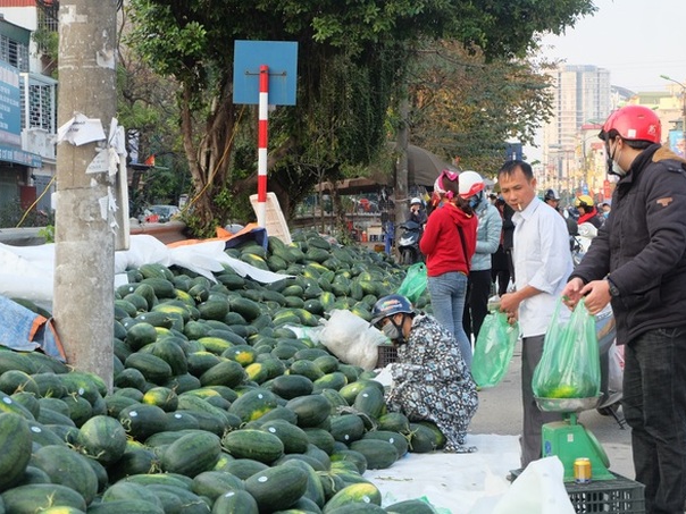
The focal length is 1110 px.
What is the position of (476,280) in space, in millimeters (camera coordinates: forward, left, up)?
(11384, -1367, -244)

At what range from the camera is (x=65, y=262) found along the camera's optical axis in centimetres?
609

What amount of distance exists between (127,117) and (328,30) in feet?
64.1

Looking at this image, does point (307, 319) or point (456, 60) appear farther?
point (456, 60)

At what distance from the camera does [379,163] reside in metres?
23.2

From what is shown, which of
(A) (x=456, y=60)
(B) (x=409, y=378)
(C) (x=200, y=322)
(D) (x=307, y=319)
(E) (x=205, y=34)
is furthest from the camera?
(A) (x=456, y=60)

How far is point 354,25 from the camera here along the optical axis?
18265mm

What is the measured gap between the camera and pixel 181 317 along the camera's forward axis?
8.66 metres

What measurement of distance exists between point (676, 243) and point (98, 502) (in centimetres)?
258

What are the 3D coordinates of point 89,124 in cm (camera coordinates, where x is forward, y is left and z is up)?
(590, 134, 70)

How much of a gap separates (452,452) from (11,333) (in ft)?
9.77

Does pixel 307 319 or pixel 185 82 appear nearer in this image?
pixel 307 319

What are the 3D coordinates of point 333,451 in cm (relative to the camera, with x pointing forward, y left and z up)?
(635, 6, -111)

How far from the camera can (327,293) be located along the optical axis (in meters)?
12.0

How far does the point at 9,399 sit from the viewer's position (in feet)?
15.2

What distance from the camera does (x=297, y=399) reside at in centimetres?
643

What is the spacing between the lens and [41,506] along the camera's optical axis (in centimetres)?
367

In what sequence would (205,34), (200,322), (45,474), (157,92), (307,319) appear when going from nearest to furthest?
(45,474)
(200,322)
(307,319)
(205,34)
(157,92)

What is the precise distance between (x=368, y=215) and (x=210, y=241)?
98.9ft

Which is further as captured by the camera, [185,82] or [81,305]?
[185,82]

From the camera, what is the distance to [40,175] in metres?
46.2

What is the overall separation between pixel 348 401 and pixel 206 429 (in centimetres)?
201

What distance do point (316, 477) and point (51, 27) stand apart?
4871cm
